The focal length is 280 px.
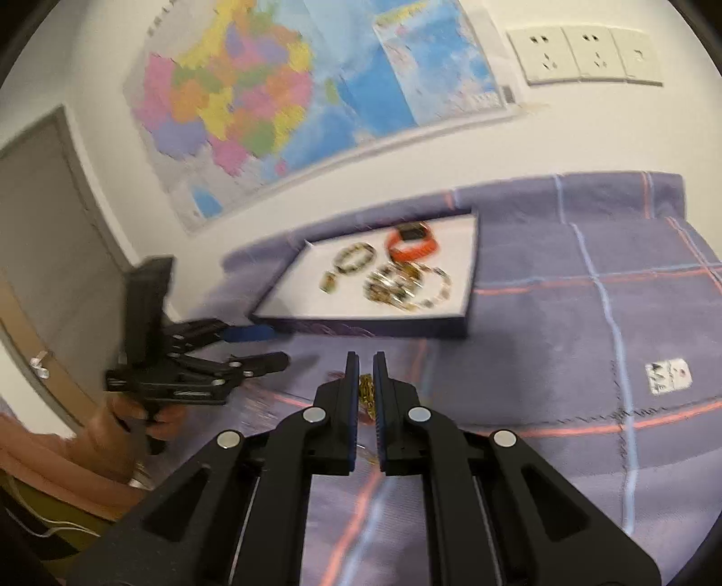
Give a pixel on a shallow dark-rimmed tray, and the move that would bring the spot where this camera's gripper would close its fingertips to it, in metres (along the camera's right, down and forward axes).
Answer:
[442,325], offset (0.065, -0.007, 0.096)

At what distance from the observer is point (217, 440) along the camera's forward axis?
0.203 feet

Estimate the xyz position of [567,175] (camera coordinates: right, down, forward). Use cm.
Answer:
(29.7, -16.8, 29.6)

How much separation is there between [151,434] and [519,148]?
0.577 meters

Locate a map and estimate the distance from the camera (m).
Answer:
[280, 90], 0.380 m

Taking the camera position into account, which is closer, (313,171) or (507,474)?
(507,474)

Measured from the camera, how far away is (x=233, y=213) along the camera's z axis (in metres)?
0.635

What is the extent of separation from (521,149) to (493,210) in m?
0.105

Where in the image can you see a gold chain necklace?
[367, 392]

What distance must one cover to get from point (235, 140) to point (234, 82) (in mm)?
134

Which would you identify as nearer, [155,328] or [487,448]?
[487,448]

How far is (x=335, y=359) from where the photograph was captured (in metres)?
0.277

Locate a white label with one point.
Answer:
[670, 374]

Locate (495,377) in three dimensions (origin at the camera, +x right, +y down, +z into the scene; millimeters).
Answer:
(99, 65, 184)

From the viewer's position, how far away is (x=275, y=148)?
1.539 ft

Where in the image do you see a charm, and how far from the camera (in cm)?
[354,262], 40.7 cm

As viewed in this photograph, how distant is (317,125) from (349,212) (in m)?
0.173

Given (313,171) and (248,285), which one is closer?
(313,171)

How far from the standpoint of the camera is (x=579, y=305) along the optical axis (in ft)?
0.618

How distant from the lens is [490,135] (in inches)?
12.68

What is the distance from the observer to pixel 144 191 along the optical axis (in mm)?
748

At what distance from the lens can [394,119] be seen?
0.361 meters

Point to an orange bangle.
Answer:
(414,251)
